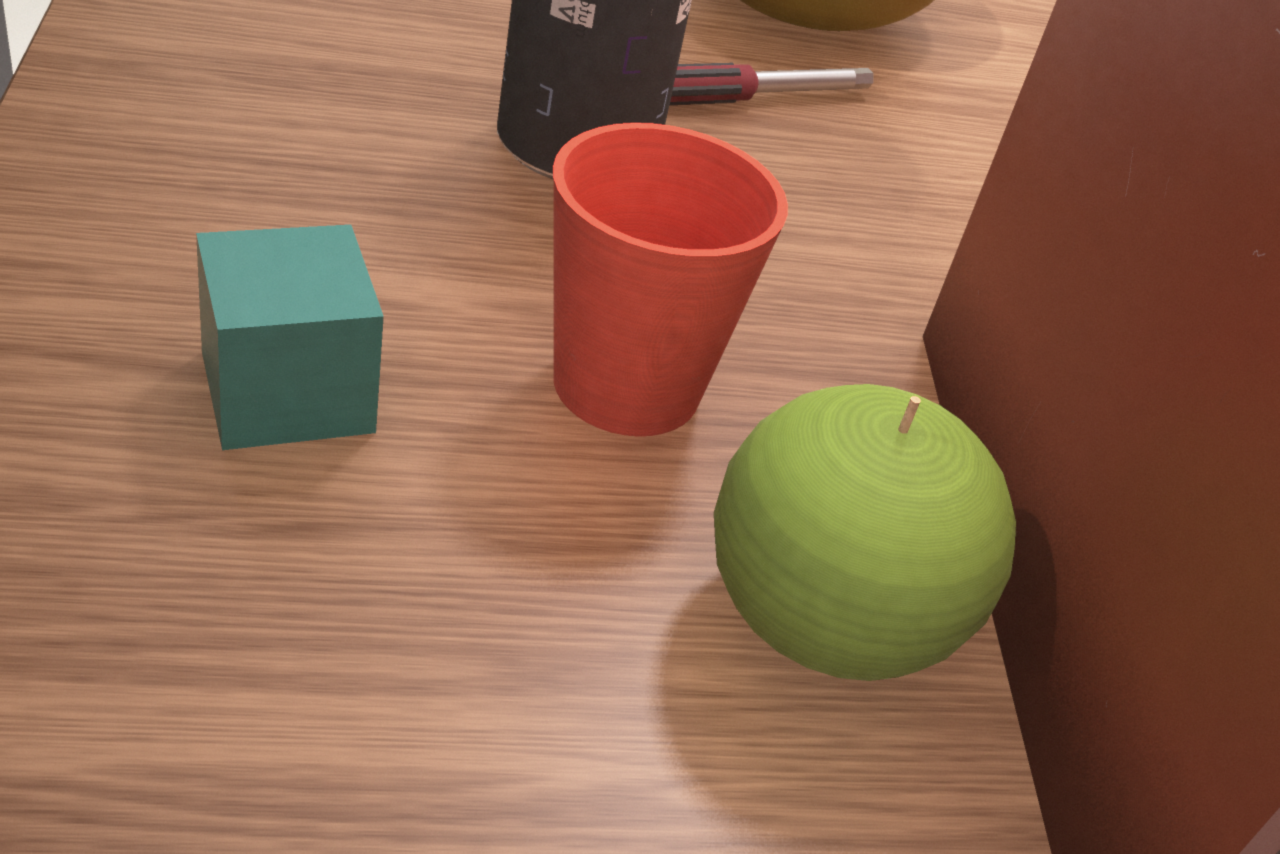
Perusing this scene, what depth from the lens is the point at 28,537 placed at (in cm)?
35.9

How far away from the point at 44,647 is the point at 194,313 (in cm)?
13.6

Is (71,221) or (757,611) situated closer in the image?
(757,611)

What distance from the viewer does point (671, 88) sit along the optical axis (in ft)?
1.73

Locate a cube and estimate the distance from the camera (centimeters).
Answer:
[289,334], 37.4 centimeters

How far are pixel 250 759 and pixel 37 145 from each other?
274 mm

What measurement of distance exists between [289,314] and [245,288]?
16mm

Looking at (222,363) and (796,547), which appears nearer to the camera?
(796,547)

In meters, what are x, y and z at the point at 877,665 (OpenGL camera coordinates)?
(0.059, -0.059, -0.341)

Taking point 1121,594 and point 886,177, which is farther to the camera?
point 886,177

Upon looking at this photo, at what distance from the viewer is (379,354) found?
0.39 metres

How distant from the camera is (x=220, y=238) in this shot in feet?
1.29

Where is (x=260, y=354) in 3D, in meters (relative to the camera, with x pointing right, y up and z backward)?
(-0.104, 0.020, -0.375)

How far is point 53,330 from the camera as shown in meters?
0.42

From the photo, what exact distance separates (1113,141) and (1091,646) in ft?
0.43

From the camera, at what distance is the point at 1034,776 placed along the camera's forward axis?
35.7cm

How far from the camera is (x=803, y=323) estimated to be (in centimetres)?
49.1

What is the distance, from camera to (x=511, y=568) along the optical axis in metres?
0.38

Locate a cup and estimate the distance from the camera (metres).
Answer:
(643, 294), 0.383 metres
